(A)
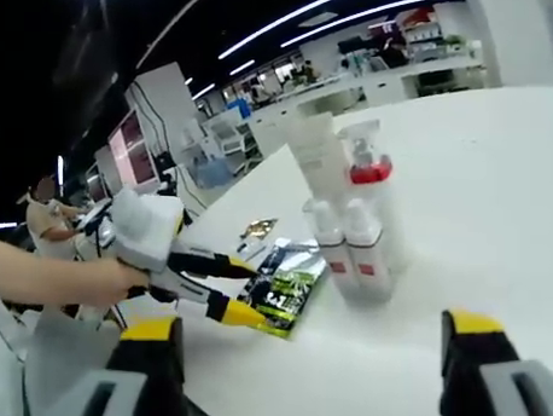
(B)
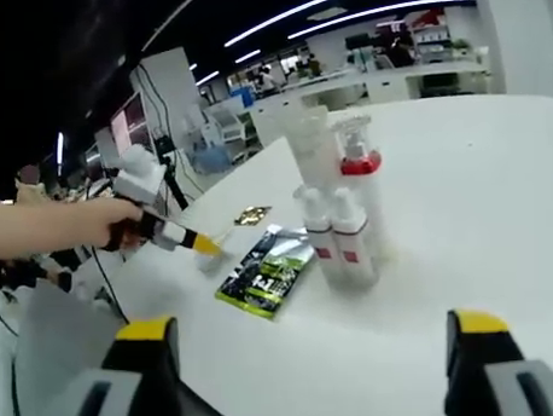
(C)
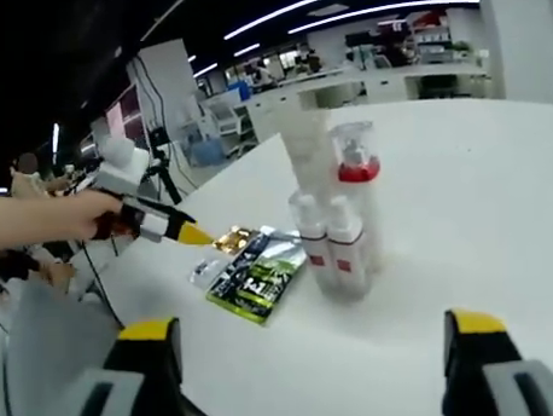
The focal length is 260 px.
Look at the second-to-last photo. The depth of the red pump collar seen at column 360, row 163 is 0.226 m.
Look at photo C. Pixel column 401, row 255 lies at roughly 0.277 m from the camera.
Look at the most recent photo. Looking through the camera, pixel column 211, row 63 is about 5.040 m away.
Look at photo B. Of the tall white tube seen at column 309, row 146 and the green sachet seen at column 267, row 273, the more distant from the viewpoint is the green sachet.
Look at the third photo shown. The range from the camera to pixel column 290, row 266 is 0.326 m.
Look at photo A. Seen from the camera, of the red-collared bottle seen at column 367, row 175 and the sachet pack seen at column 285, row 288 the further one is the sachet pack.
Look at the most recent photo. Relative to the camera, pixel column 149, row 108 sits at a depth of 3.941 m.
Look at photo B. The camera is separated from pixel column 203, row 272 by 0.405 m.
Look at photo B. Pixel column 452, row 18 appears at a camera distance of 3.038 m.
